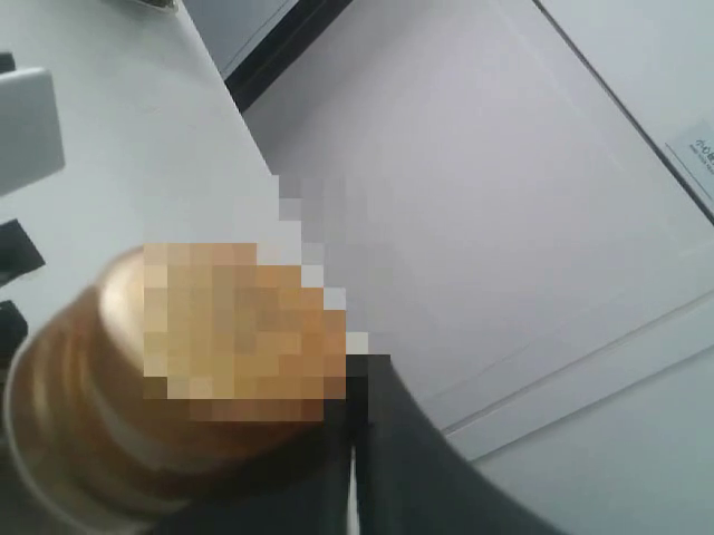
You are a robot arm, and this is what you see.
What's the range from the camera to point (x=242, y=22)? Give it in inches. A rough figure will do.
45 inches.

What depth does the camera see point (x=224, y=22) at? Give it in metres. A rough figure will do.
1.17 metres.

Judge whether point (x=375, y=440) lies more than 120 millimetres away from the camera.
No.

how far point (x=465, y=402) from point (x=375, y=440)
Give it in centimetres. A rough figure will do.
95 centimetres.

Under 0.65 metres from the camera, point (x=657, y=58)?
No.

